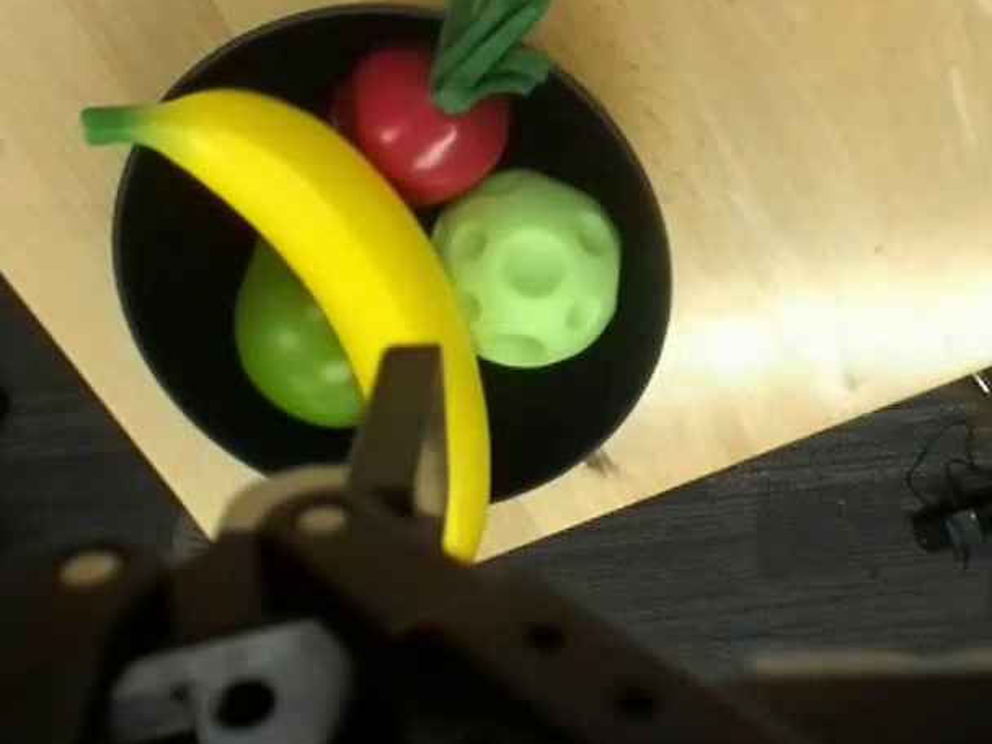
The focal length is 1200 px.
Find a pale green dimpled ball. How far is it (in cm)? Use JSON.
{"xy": [524, 239], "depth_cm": 36.6}
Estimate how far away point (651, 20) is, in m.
0.396
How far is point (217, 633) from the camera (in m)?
0.103
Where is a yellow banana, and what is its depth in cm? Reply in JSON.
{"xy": [263, 154], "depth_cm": 32.1}
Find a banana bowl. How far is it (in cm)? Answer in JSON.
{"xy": [560, 407], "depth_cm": 41.3}
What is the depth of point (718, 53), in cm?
40.1
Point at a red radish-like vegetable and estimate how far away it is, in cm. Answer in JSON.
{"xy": [423, 108], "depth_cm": 34.4}
